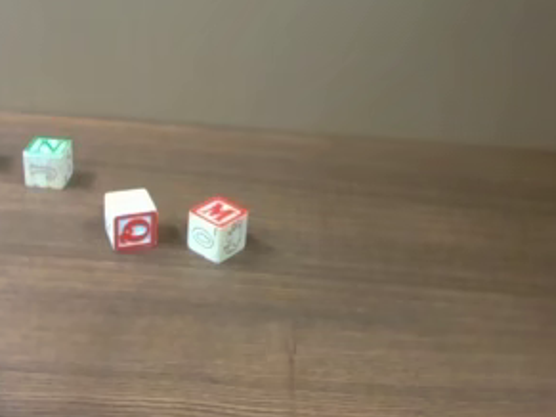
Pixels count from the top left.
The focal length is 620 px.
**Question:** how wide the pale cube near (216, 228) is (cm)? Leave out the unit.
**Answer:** 4.1

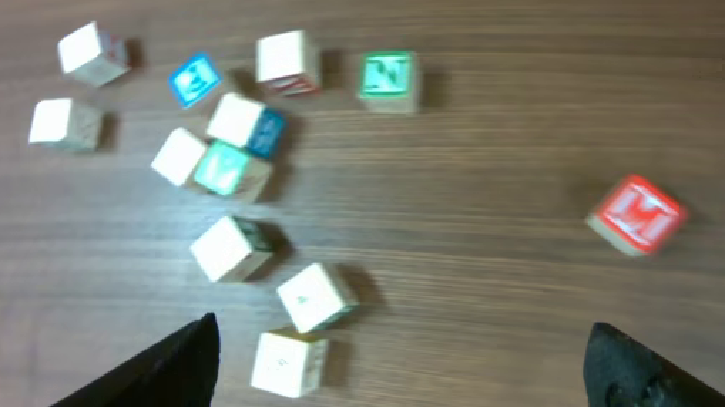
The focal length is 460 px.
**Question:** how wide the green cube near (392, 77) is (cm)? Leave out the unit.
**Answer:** 3.5

